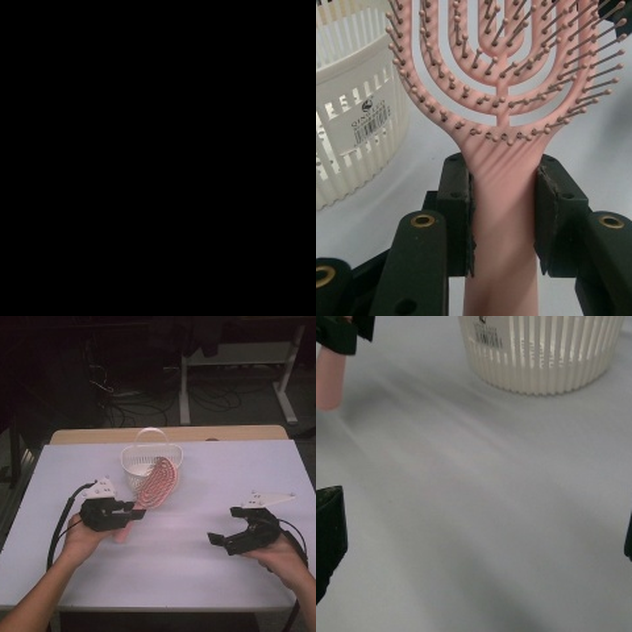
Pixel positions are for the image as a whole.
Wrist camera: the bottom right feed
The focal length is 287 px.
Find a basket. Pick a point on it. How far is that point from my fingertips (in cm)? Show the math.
Where the fingertips would meet: pixel (479, 490), depth ≈ 11.2 cm
Basket: pixel (543, 349), depth ≈ 22.6 cm
Ahead = object depth - fingertip depth = 22.6 - 11.2 = 11.4 cm
Right of the fingertips ≈ 6.0 cm
Down from the fingertips ≈ -10.5 cm
Total distance = √(ahead² + right² + down²) = √(11.4² + 6.0² + (-10.5)²) = 16.6 cm
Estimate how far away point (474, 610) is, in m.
0.161
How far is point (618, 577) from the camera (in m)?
0.157
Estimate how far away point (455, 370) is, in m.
0.321
